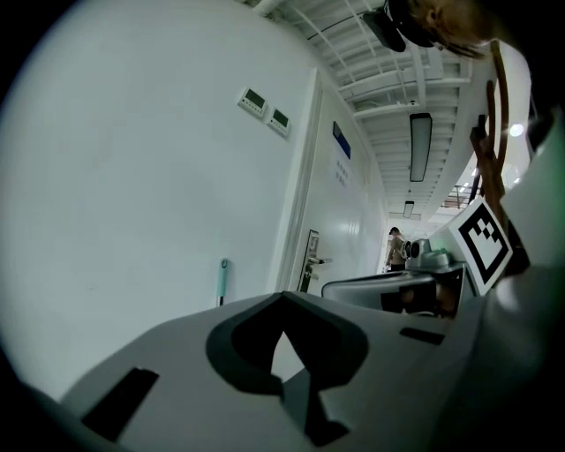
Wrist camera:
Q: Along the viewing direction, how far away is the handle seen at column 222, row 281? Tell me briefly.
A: That's 327 mm.
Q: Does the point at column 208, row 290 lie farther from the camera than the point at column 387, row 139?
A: nope
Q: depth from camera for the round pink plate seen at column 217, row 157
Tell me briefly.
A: I don't see the round pink plate anywhere in the frame.
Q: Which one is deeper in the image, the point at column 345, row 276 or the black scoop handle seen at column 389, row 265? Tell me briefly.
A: No black scoop handle in view, so I can't say.
